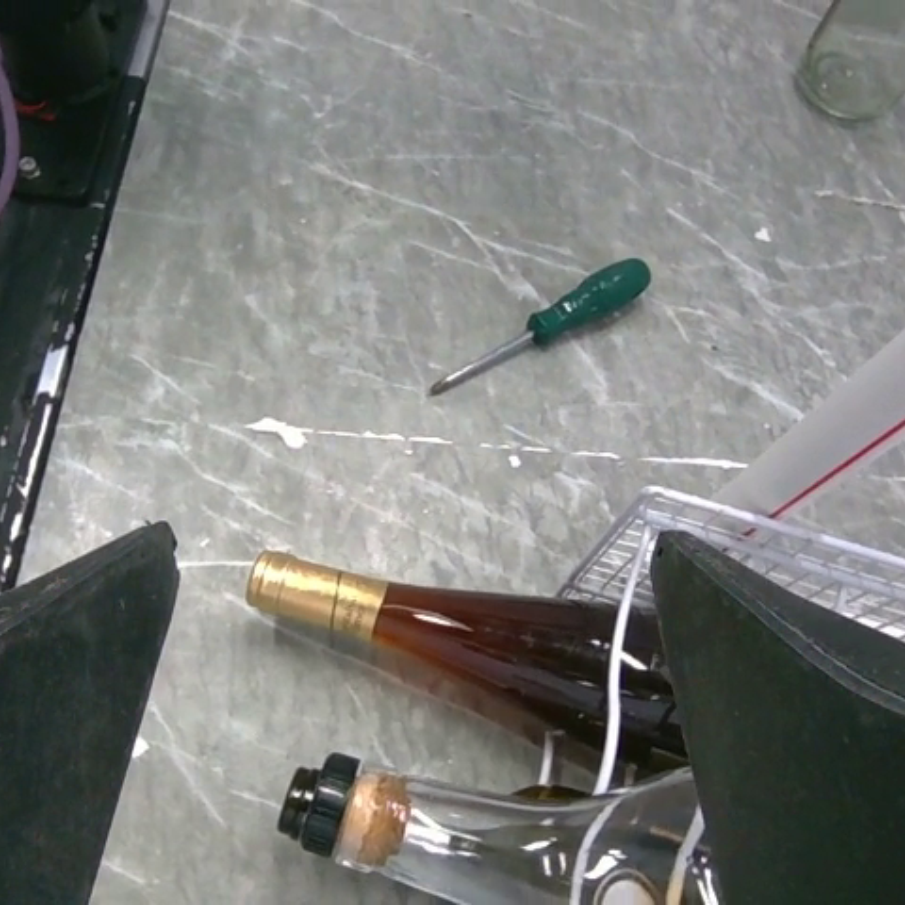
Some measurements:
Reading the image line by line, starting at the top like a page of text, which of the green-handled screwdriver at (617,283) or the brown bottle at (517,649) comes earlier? The green-handled screwdriver
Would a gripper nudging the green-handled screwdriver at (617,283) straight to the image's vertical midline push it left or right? Left
